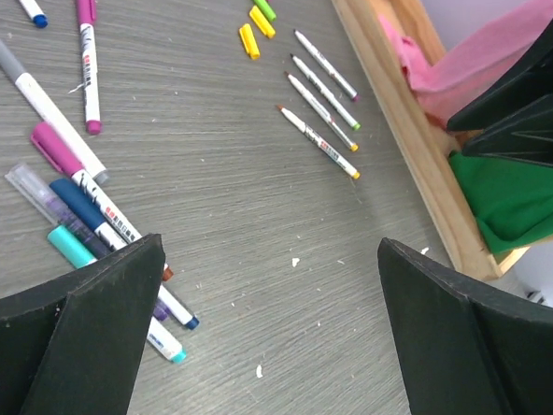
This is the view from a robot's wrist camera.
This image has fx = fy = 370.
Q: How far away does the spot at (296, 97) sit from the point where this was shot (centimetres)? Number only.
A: 45.1
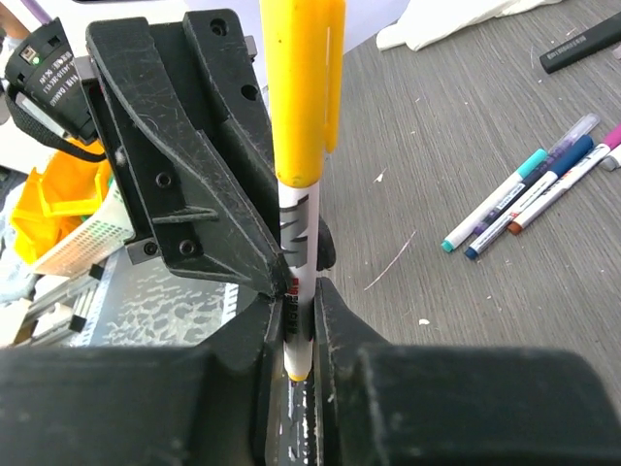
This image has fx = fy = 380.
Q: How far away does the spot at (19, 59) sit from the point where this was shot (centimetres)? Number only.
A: 19.4
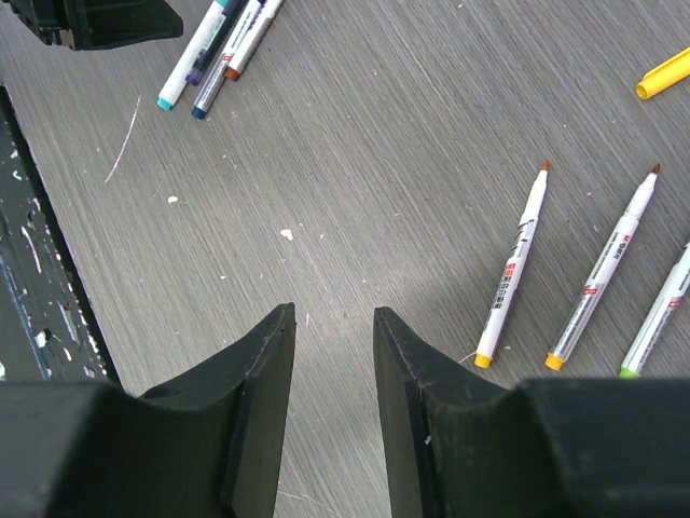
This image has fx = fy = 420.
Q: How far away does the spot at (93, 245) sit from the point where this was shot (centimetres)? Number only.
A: 36.8
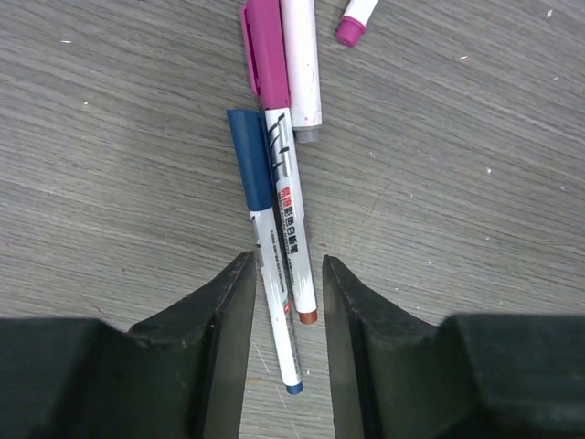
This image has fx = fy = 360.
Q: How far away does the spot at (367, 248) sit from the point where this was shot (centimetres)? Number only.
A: 17.4
